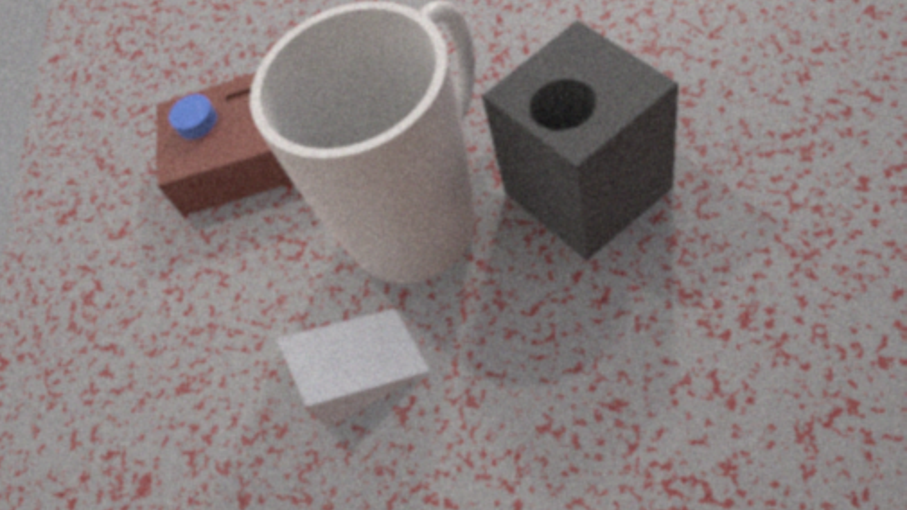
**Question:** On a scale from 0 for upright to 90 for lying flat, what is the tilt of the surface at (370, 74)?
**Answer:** 3 deg.

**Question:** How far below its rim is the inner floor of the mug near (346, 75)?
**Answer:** 4.7 in.

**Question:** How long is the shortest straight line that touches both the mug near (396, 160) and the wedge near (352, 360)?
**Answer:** 0.6 in.

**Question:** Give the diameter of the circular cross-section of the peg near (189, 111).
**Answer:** 1.0 in.

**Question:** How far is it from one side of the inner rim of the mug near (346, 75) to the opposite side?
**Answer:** 3.2 in.

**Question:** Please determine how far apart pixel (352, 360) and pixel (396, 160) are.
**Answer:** 4.4 in.

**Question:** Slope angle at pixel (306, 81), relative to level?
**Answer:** 88 deg.

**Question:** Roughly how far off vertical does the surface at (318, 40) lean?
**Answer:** 1 deg.

